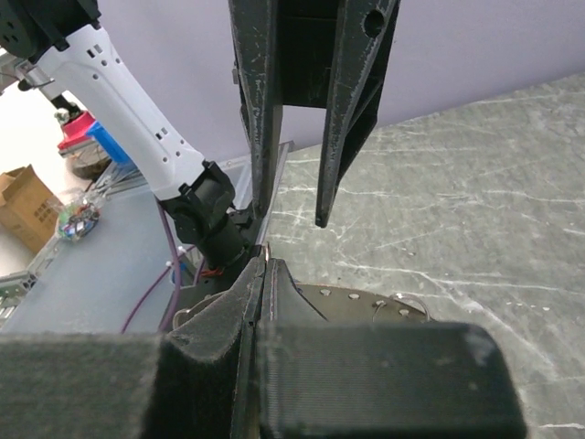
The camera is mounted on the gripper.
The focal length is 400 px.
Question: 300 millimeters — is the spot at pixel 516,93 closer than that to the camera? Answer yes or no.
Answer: no

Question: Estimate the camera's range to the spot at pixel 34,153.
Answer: about 110.6 inches

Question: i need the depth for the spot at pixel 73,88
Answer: about 15.9 inches

